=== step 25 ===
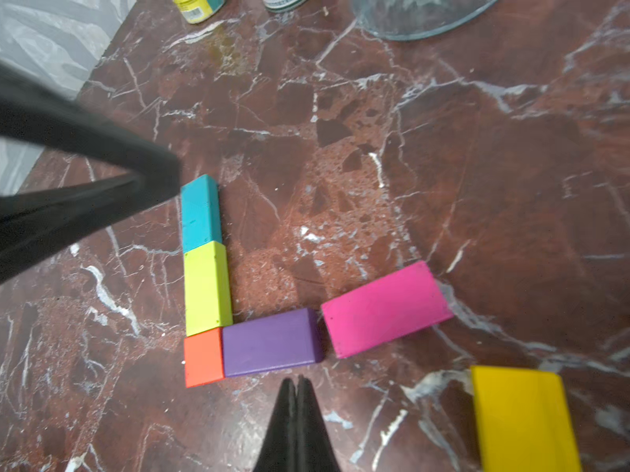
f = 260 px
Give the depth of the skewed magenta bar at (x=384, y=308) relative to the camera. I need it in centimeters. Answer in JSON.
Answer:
{"value_cm": 14.3}
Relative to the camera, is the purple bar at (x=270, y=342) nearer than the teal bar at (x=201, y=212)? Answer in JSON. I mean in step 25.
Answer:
{"value": true}
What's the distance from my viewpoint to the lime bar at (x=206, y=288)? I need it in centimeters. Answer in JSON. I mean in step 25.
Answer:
{"value_cm": 18.4}
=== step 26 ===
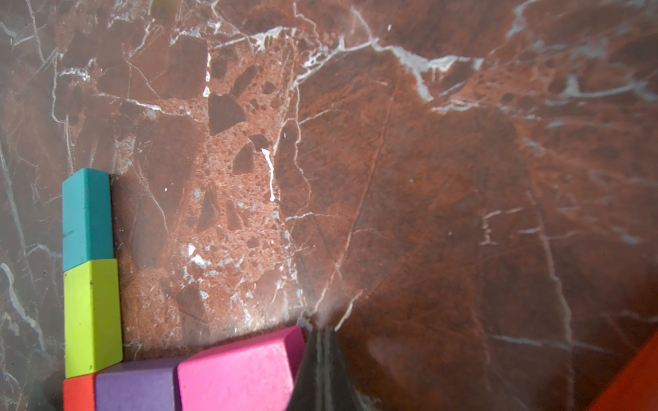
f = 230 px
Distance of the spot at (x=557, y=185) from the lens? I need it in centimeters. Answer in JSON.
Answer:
{"value_cm": 7.7}
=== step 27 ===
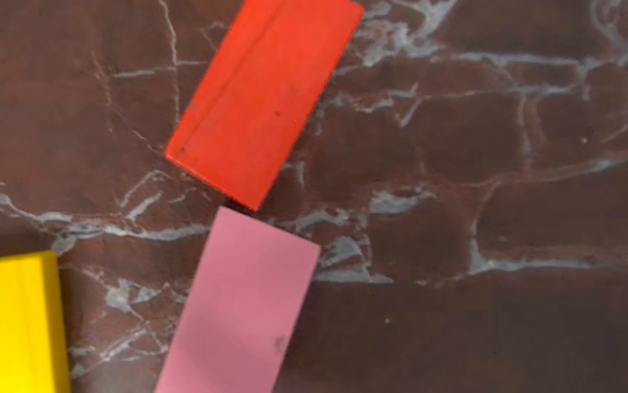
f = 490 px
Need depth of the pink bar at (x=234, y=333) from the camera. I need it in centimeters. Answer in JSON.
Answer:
{"value_cm": 13.1}
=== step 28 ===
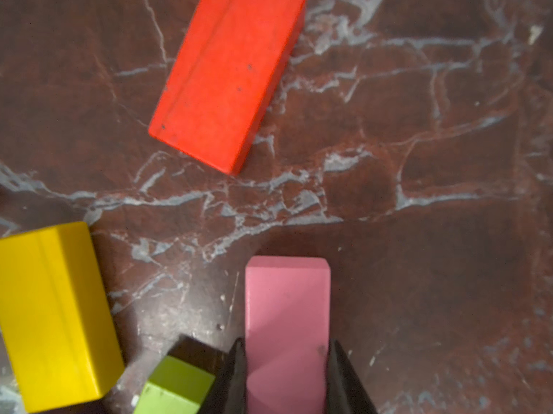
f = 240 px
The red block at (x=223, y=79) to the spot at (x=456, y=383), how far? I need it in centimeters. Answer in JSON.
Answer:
{"value_cm": 14.2}
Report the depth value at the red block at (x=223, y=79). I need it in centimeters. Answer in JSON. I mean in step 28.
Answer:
{"value_cm": 7.9}
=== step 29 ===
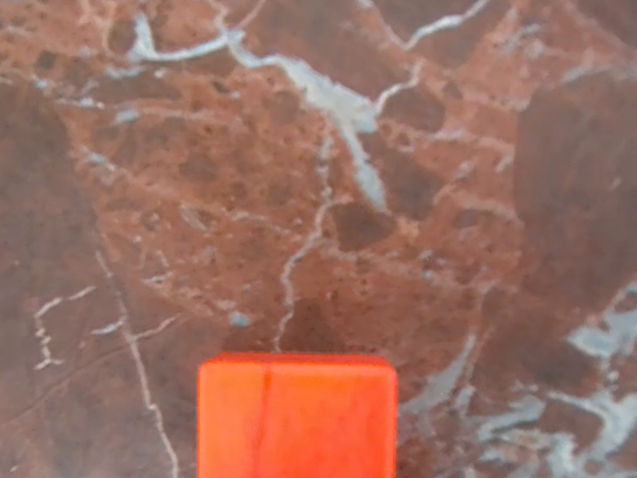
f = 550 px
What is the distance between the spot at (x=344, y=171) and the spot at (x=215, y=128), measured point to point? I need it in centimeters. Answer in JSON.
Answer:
{"value_cm": 2.4}
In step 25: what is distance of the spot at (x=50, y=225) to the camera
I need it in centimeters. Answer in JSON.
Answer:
{"value_cm": 7.9}
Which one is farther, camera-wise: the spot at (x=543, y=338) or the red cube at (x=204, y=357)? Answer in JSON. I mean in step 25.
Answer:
{"value": "red cube at (x=204, y=357)"}
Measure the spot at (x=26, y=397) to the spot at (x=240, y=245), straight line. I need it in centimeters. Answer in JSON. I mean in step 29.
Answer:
{"value_cm": 4.7}
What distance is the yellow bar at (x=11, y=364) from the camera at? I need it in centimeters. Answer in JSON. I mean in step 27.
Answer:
{"value_cm": 12.0}
